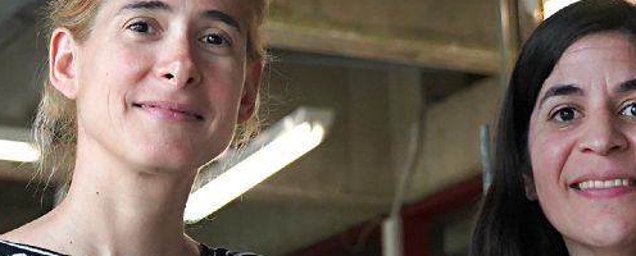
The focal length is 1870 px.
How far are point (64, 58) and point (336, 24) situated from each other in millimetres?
5854

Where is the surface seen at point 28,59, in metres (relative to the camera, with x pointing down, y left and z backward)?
(-0.33, 1.41, -9.11)

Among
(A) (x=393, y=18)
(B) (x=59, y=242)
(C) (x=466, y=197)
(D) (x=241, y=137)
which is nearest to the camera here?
(B) (x=59, y=242)

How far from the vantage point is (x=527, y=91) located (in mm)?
2310

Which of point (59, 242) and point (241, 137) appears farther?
point (241, 137)

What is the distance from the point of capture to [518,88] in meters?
2.32

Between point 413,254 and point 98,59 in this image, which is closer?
point 98,59

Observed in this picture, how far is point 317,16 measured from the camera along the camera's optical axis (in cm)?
772

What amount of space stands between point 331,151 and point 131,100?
8169 mm

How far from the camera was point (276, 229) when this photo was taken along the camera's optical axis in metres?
10.7

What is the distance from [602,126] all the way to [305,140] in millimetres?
4982

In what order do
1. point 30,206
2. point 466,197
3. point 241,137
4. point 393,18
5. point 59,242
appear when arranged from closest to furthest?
point 59,242
point 241,137
point 393,18
point 466,197
point 30,206

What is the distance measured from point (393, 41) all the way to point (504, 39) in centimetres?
84

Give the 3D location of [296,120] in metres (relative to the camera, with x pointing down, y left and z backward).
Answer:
(-0.03, 0.08, -7.04)

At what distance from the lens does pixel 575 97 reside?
2232 mm

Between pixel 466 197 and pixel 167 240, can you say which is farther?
pixel 466 197

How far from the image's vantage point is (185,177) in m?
1.87

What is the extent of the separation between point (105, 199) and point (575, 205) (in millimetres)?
599

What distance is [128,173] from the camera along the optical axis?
1844 mm

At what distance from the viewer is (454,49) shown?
8133 mm

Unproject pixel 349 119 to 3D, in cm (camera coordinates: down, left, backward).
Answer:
(-4, -17, -994)

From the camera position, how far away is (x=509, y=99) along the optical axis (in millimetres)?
2322

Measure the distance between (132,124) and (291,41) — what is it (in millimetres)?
5866
